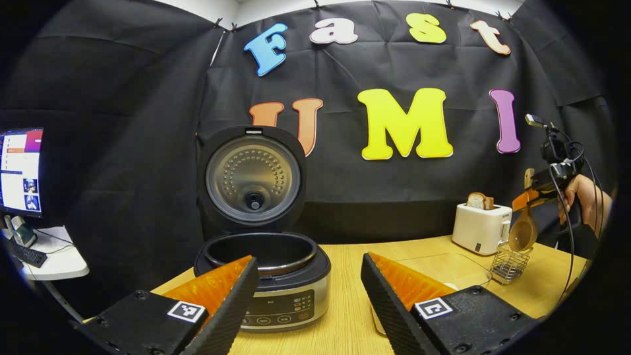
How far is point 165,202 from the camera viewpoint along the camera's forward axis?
0.699 meters

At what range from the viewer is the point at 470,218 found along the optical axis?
0.510 m

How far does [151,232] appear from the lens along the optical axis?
63.4cm

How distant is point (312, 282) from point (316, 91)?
0.755 m

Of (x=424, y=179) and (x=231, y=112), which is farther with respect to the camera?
(x=231, y=112)

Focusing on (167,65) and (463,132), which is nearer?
(463,132)

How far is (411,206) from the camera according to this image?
66.7 cm

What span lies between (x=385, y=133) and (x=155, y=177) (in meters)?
0.908

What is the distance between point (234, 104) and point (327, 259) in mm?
825

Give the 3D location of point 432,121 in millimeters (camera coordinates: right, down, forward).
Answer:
(406, -216, 614)

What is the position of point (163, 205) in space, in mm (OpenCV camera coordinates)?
(-626, 139, 693)

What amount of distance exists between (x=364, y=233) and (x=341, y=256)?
158 millimetres

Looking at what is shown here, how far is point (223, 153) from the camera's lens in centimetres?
36.7

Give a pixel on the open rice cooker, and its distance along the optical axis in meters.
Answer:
(263, 260), 0.405 meters

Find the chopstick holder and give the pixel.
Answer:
(510, 264)

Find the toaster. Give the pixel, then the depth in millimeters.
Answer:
(480, 227), 454 millimeters

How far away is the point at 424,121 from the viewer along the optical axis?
2.051ft

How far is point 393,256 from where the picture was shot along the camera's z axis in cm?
56.9

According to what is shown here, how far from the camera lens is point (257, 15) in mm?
835

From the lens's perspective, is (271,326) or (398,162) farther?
(398,162)
